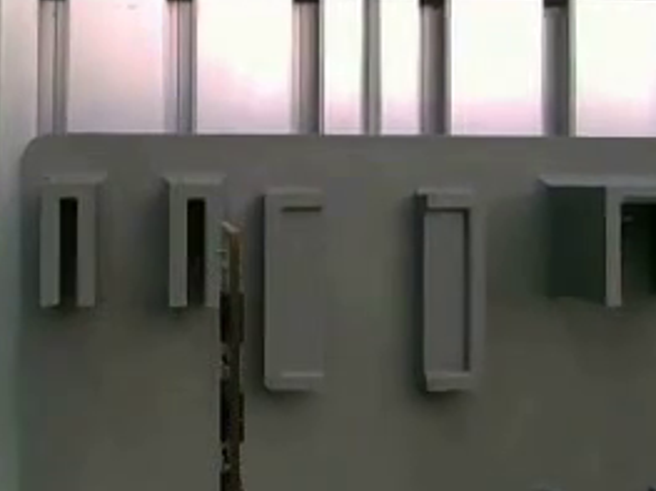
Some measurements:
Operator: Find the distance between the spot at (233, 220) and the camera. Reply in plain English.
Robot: The depth of the spot at (233, 220) is 29.8cm.
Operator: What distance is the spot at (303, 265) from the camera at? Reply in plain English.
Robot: The estimated depth of the spot at (303, 265) from the camera is 29.6cm.
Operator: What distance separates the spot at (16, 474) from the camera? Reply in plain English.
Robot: In camera coordinates, the spot at (16, 474) has a depth of 29.8cm.
